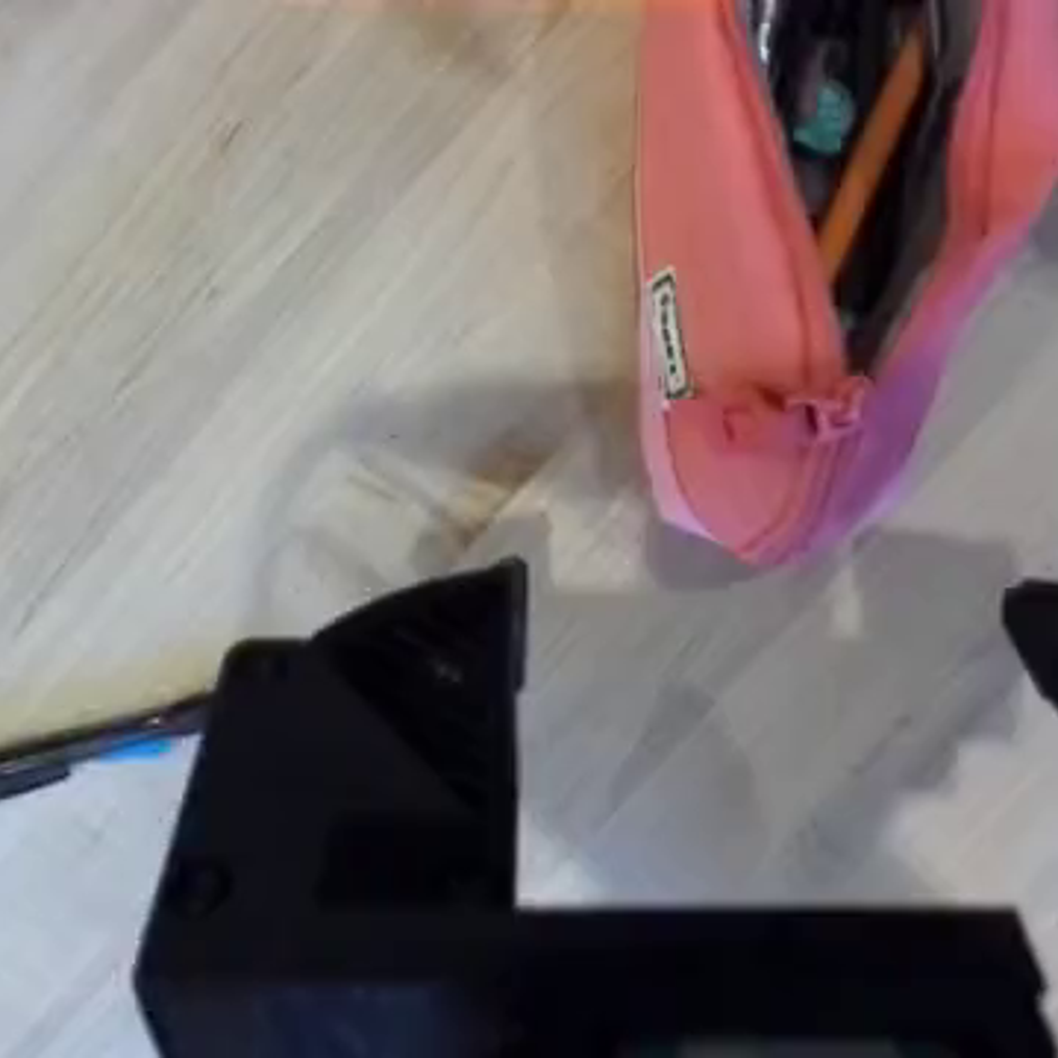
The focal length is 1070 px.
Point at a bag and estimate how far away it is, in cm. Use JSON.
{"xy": [792, 362], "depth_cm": 24.9}
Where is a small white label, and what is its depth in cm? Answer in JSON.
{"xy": [662, 292], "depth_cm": 29.1}
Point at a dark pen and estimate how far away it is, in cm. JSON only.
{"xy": [16, 768], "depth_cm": 34.9}
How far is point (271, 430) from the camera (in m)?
0.347
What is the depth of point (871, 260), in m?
0.303
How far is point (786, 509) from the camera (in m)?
0.274
